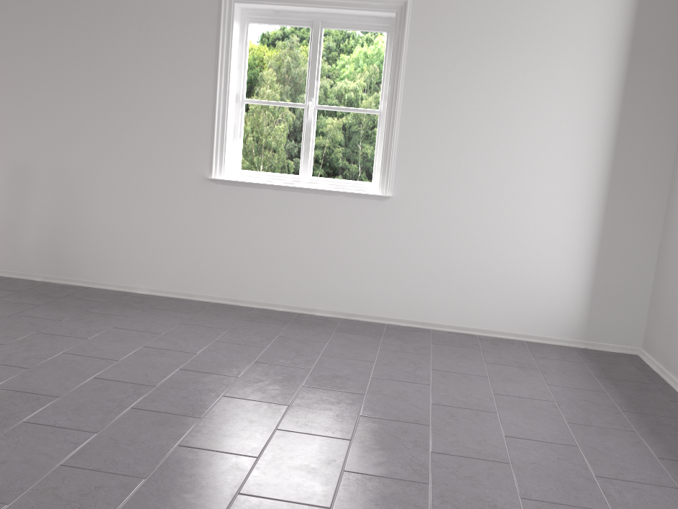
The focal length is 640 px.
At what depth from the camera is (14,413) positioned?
2442 millimetres

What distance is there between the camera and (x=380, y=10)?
406 cm

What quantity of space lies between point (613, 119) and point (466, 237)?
1139 millimetres

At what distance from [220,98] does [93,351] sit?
6.24 ft

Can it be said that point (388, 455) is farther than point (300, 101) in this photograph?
No

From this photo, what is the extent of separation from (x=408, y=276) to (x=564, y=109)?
1.43 m

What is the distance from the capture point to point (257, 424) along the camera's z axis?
2536 millimetres

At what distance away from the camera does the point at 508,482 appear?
2240mm

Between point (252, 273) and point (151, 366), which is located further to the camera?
point (252, 273)

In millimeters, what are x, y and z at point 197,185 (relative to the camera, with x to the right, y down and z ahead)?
(-966, -470, 4362)

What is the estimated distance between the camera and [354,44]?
429 centimetres

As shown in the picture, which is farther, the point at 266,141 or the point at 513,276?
the point at 266,141

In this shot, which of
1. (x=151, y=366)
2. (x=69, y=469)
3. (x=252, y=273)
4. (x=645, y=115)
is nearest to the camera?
(x=69, y=469)

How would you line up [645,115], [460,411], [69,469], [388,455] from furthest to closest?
[645,115], [460,411], [388,455], [69,469]

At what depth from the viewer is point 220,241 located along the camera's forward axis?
4.39 meters

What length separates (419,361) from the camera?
3.54 metres

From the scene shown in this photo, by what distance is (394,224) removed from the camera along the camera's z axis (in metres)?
4.20

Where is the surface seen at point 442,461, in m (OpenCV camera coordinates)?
(0.39, 0.77, 2.36)

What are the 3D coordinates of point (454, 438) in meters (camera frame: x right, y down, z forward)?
(0.47, 0.74, 2.57)

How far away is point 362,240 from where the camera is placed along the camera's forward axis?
4.25 m

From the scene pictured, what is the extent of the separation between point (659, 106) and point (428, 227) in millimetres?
1567

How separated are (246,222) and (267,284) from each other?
1.47 feet

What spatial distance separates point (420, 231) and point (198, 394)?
1.96m
